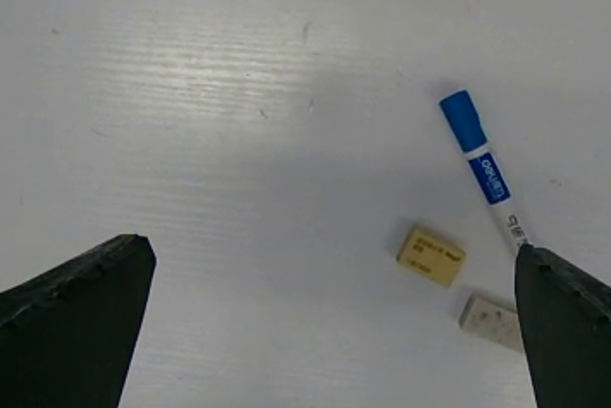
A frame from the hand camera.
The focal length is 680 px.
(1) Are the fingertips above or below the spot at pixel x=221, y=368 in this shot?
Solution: The fingertips appear above the spot at pixel x=221, y=368 in the shot.
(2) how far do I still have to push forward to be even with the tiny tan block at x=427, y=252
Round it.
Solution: About 12 centimeters along the axis.
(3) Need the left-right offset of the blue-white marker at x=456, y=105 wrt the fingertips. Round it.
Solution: 6 centimeters to the right, roughly.
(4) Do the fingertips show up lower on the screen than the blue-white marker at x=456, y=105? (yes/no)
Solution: Yes.
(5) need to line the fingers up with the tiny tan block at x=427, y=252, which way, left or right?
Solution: I'd say right.
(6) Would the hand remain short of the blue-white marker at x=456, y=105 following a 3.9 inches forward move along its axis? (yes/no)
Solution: yes
